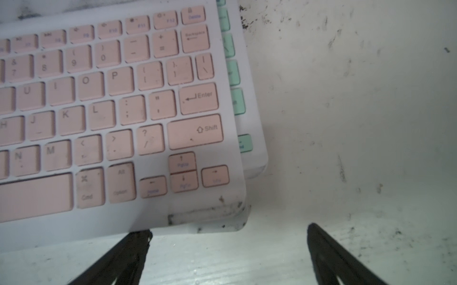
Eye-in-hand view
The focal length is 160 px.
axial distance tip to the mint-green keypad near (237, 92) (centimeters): 3.7
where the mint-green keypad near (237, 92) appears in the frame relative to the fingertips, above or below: above
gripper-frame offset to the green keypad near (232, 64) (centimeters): right 0.2, up 8.3, forward 4.7
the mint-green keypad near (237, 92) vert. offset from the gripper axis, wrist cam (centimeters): up 6.9
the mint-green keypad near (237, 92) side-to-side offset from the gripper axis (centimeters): right 0.5
